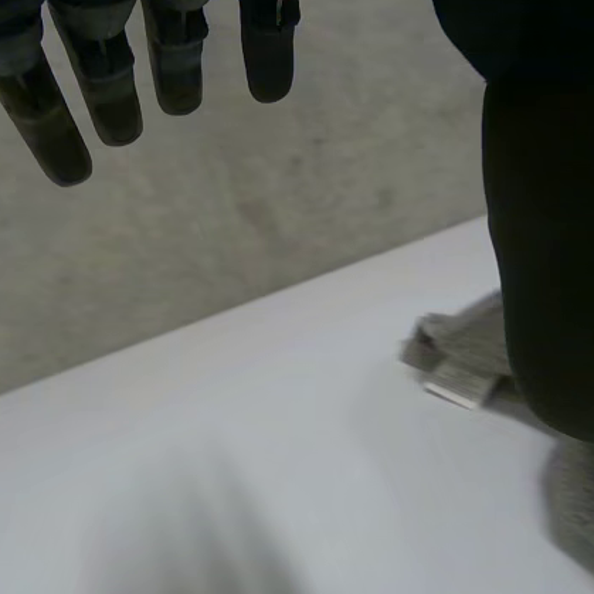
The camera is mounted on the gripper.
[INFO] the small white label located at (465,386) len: 4.8 centimeters
